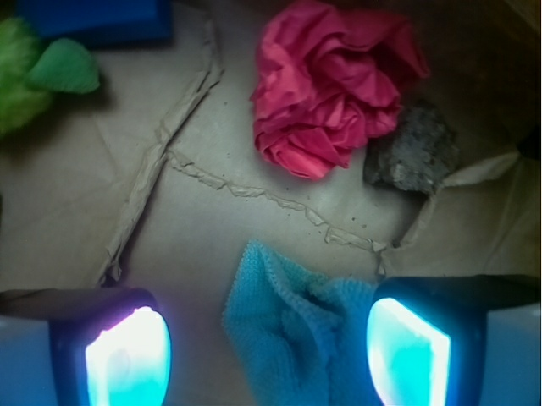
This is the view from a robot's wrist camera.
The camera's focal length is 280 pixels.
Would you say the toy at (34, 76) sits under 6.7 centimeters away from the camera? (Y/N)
N.
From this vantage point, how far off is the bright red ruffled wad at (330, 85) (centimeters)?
8.4 centimeters.
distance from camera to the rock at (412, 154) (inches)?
3.8 inches.
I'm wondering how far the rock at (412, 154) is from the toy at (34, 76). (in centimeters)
13.1 centimeters.
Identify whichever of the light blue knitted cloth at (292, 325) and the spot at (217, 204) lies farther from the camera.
The spot at (217, 204).
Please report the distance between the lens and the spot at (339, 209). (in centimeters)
12.2 centimeters.
